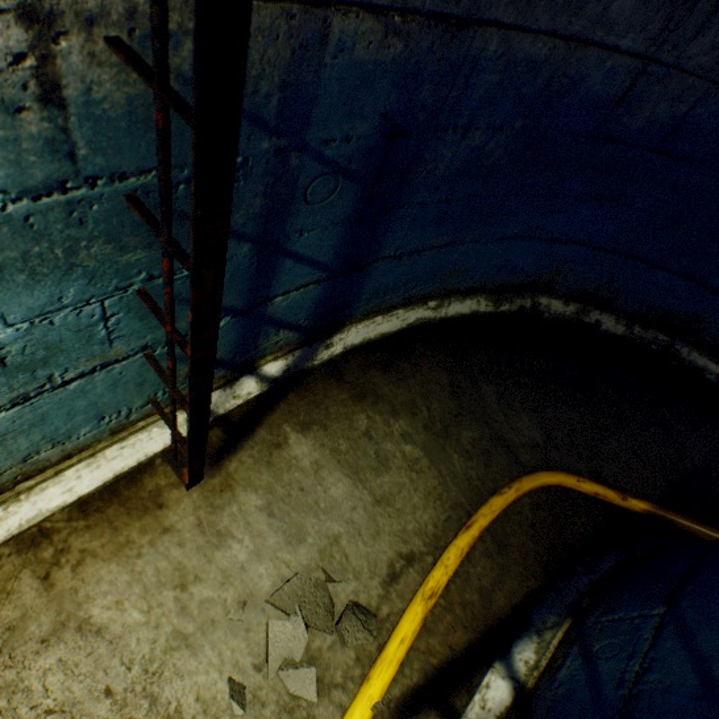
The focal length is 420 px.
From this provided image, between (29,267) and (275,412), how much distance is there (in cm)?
133

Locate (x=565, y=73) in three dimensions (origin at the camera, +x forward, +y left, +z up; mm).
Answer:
(1723, -826, 1154)

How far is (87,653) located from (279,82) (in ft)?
5.93

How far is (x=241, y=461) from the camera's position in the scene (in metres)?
1.89

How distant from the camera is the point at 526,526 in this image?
2.18 m

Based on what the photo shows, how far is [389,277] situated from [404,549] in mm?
1339

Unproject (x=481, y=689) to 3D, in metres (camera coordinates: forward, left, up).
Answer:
(1.65, -0.46, -1.26)

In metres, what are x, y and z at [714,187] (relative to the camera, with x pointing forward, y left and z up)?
(2.58, -2.10, 1.02)

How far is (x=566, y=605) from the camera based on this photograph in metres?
1.88

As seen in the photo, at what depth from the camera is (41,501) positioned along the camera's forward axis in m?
1.48

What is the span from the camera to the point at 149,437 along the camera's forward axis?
172cm

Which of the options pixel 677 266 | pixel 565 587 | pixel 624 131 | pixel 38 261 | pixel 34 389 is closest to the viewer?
pixel 38 261

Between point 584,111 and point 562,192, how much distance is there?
0.51 metres

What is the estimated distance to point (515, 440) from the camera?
2.49 m

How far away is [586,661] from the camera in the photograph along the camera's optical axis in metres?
1.50

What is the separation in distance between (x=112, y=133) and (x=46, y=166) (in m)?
0.14

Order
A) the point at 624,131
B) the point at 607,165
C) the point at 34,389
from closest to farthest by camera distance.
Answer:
the point at 34,389
the point at 624,131
the point at 607,165

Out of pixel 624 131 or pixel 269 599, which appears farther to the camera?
pixel 624 131

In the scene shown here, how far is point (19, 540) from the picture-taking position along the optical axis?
146 cm

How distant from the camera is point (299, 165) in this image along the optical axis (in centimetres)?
123

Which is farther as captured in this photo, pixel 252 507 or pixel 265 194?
pixel 252 507

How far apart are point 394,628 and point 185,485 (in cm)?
102

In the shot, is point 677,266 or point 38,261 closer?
point 38,261
